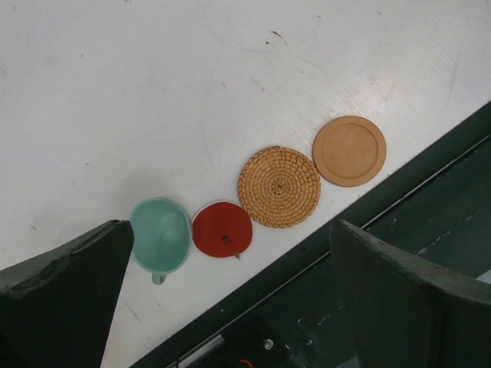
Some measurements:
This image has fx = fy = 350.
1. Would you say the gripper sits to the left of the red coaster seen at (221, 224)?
No.
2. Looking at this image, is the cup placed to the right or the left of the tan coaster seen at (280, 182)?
left
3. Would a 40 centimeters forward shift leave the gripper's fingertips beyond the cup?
Yes.
